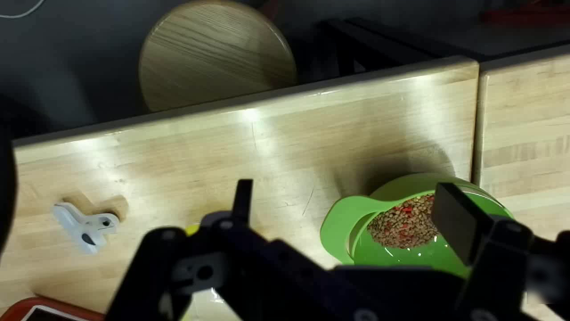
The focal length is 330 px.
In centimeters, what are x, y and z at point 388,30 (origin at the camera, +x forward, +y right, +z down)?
(81.3, 25.7, -32.5)

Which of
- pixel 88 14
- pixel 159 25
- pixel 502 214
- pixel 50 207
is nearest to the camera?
pixel 502 214

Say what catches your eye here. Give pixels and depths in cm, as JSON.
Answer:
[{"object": "green mixing bowl", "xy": [335, 227], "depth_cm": 36.6}, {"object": "wooden tabletop", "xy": [289, 147], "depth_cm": 41.0}]

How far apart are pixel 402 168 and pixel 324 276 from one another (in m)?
0.37

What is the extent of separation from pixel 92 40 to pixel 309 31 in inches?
33.37

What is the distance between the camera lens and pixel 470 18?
1262 millimetres

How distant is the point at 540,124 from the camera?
40.4 centimetres

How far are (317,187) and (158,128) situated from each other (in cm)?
21.4

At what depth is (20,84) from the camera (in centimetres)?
134.9

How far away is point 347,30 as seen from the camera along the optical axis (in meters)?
0.94

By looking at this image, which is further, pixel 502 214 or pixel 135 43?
pixel 135 43

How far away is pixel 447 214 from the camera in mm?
147

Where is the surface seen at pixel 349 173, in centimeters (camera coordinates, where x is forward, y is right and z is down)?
(42.8, 8.4, 1.7)

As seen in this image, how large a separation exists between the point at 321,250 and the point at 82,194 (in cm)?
33.8

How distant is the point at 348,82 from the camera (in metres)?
0.38

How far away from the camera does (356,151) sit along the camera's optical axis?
0.41 m

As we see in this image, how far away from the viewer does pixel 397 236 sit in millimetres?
432

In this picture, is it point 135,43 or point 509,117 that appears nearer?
point 509,117
